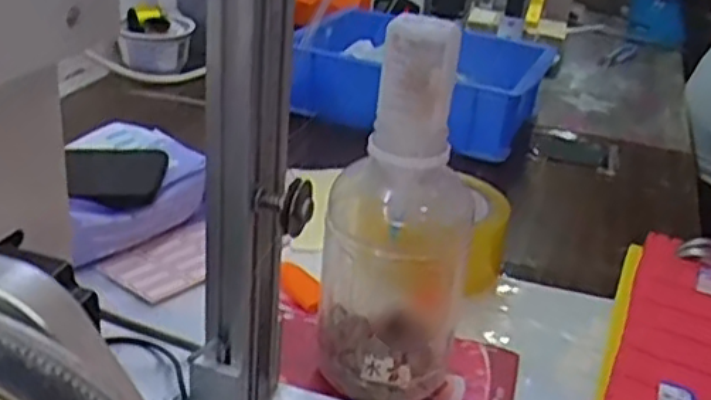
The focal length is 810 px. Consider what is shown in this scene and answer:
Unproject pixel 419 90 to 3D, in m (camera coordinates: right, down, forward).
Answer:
(0.030, -0.051, 0.379)

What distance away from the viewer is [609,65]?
3.237 feet

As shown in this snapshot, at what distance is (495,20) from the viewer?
97.5cm

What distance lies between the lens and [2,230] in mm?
381

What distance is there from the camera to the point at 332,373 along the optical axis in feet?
1.443

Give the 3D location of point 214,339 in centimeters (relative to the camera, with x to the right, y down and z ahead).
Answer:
(-6.3, 6.2, 36.2)

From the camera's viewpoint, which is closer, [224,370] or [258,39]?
[258,39]

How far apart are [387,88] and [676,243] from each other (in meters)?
0.286

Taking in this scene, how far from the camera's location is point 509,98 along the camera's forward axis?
693 millimetres

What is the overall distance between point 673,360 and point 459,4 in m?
0.633

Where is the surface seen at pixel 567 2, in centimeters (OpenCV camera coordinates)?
(30.5, -28.5, 117.1)

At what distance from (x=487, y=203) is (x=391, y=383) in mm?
189

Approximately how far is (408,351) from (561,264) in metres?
0.177

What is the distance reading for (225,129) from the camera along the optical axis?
0.320 m

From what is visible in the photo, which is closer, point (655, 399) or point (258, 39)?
point (258, 39)

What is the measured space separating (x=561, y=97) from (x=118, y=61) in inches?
18.82

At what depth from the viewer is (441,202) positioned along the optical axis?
0.412 metres

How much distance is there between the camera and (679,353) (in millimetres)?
462

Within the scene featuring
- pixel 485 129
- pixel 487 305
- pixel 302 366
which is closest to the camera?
pixel 302 366

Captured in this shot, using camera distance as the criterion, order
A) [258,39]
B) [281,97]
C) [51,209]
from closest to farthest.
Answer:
[258,39]
[281,97]
[51,209]

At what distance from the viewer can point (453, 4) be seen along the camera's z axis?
100.0 centimetres

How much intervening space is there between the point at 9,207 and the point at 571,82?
2.321 feet

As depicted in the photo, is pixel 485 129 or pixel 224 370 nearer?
pixel 224 370
